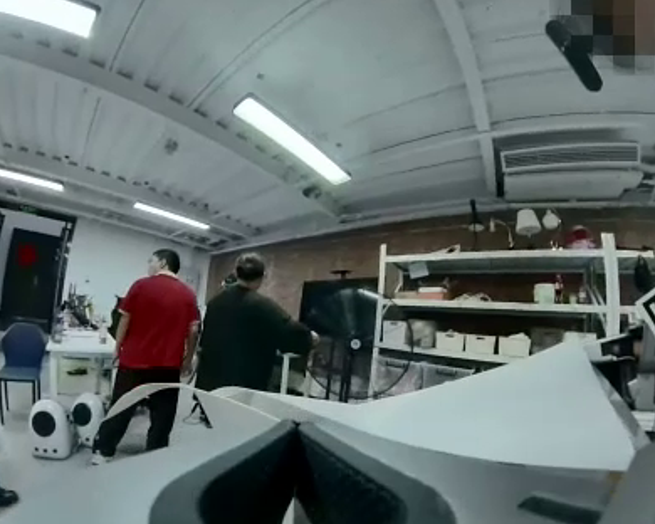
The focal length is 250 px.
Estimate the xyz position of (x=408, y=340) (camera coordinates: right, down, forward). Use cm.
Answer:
(77.5, 71.1, 228.3)

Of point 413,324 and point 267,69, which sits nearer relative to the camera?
point 267,69

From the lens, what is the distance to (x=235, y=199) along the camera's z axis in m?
3.791

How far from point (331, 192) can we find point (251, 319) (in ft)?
8.317

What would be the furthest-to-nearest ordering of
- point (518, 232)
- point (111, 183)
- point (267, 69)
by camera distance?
point (111, 183)
point (518, 232)
point (267, 69)

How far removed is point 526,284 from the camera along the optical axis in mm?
2309

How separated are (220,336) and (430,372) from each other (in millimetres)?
1746

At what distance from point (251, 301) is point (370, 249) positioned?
2410mm

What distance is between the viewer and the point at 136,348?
1239 mm

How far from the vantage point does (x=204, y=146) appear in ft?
8.287

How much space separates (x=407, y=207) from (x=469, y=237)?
863 millimetres

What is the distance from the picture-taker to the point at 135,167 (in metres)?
2.751

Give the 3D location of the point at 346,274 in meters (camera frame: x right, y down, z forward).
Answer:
(0.247, 0.157, 3.242)

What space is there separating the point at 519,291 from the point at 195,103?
350.0 centimetres

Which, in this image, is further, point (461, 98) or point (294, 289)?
point (294, 289)

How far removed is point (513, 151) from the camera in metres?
1.958

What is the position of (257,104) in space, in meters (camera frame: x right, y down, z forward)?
(-0.427, -1.050, 1.552)

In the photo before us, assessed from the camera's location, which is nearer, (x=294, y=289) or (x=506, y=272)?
(x=506, y=272)

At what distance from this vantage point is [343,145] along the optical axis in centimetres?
253.1

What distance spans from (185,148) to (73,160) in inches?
67.47

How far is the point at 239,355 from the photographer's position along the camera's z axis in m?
1.313

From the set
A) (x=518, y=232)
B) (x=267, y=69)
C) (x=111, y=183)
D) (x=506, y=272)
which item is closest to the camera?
(x=267, y=69)

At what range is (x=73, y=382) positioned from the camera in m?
2.110
